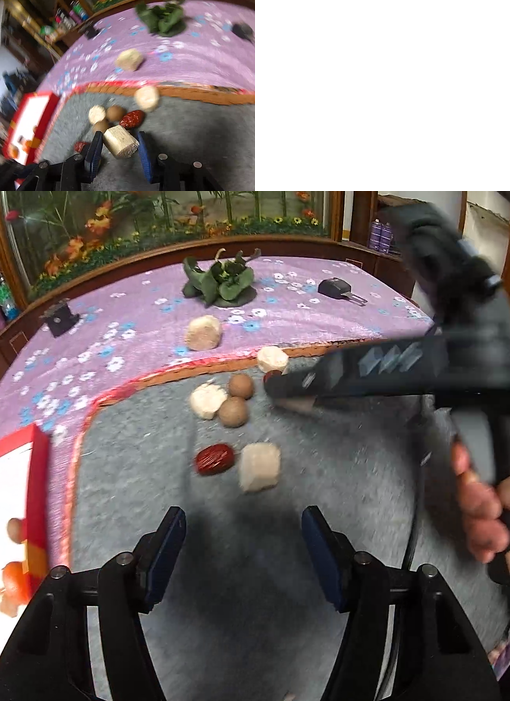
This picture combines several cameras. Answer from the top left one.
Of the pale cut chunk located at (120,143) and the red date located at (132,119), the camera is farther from the red date.
